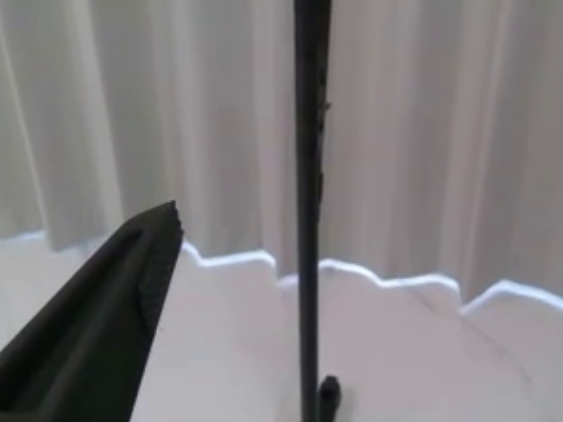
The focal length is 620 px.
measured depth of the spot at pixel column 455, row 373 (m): 1.16
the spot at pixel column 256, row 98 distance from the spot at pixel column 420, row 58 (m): 0.35
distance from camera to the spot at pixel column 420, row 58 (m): 1.18
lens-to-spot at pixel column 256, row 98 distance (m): 1.32
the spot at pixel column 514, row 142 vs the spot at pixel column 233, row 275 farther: spot at pixel column 233, row 275
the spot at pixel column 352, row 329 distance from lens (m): 1.28
